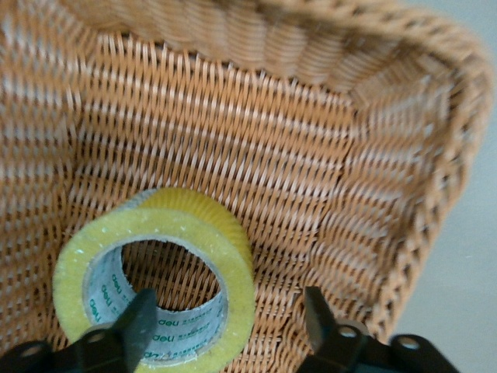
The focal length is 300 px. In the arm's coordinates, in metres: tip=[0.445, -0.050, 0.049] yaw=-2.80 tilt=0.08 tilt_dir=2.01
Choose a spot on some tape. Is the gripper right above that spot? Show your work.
Tape: pixel (200, 338)
Going straight down, the gripper lands at: (230, 297)
Offset right in the image ≈ -0.019 m
Offset up in the image ≈ -0.033 m
Image right, in the arm's axes = (cos(yaw), sin(yaw)) = (cos(-2.80), sin(-2.80)) = (-0.942, -0.335)
Image up, in the arm's axes = (-sin(yaw), cos(yaw)) = (0.335, -0.942)
Move = offset right · image right + offset up · image up = -0.019 · (-0.942, -0.335) + (-0.033) · (0.335, -0.942) = (0.007, 0.037) m
Goal = tip + move = (0.445, -0.050) + (0.007, 0.037) = (0.452, -0.013) m
Length of the move = √(0.007² + 0.037²) = 0.038 m
Lined up (within 0.02 m)? 0.038 ≥ 0.02, so no
